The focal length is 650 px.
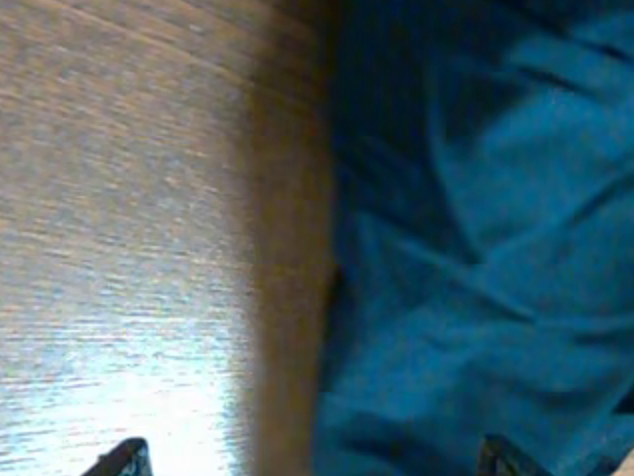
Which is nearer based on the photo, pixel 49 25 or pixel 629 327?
pixel 49 25

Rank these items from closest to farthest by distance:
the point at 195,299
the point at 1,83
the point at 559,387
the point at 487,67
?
the point at 1,83
the point at 487,67
the point at 195,299
the point at 559,387

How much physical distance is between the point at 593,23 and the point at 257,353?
141 millimetres

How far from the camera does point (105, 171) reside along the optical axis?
0.169 metres

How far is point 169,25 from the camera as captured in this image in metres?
0.171

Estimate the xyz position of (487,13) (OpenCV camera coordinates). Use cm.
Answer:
(4.6, -6.1, 17.5)

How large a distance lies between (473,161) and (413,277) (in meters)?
0.040

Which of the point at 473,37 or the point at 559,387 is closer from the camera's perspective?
the point at 473,37

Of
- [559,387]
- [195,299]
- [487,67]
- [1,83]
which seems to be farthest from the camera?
[559,387]

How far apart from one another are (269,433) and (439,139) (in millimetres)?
118

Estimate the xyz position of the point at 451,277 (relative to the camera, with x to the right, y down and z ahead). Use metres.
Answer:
(0.041, 0.012, 0.197)

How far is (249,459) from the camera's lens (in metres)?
0.225

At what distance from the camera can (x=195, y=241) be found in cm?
19.2

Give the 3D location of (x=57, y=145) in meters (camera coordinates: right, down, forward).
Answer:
(-0.064, -0.023, 0.160)

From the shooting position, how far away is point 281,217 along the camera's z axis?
0.210 metres

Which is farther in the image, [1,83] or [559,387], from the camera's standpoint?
[559,387]

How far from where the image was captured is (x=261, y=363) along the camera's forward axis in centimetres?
21.8

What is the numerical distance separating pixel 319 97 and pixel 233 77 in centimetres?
3.3

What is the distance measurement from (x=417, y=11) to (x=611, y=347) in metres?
0.135

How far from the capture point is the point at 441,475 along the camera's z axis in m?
0.220

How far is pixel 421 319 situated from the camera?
0.201 metres

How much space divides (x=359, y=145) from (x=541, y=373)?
0.100 meters

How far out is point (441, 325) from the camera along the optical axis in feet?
0.665
